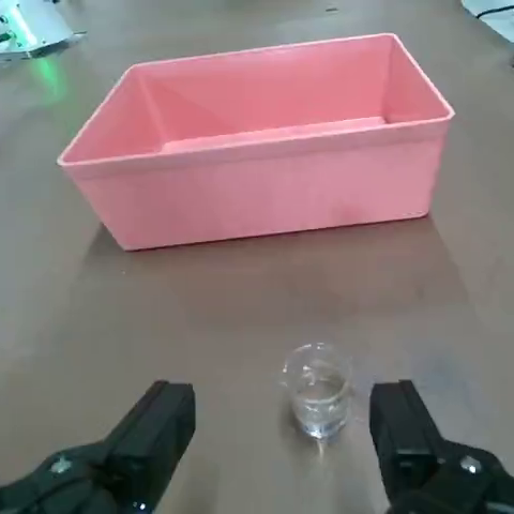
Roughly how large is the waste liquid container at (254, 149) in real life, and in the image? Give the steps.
Real size ~ 30.8 cm
Edge pixels: (59, 164), (452, 119)
Size in pixels = sqrt((452 - 59)**2 + (164 - 119)**2) = 396 px
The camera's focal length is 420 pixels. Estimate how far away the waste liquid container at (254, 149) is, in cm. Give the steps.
Depth = focal length * real size / size in pixels = 420 * 30.8 / 396 = 32.7 cm
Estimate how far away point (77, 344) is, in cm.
32.2
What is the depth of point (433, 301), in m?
0.321
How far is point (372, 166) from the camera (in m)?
0.344
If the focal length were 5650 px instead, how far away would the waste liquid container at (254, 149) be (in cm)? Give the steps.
Depth = focal length * real size / size in pixels = 5650 * 30.8 / 396 = 439.4 cm
